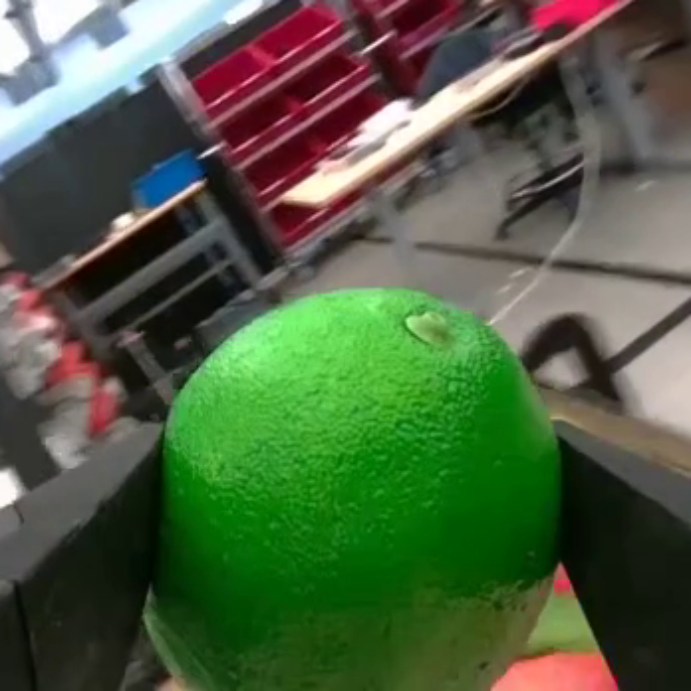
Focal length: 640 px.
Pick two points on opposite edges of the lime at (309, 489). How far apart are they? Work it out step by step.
Physical size ≈ 5.5 cm
Opposite edges: (161, 489), (558, 489)
Size in pixels = 558 − 161 = 397 px
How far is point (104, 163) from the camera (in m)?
4.22
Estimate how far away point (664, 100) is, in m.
3.11
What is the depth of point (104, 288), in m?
4.17
